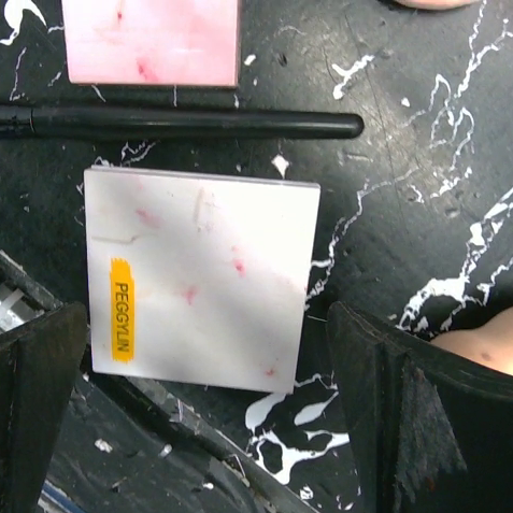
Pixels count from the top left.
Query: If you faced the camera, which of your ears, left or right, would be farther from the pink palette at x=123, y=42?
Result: left
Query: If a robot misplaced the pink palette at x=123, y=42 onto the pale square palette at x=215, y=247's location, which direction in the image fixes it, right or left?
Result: left
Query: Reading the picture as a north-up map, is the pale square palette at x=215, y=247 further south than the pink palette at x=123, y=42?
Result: yes
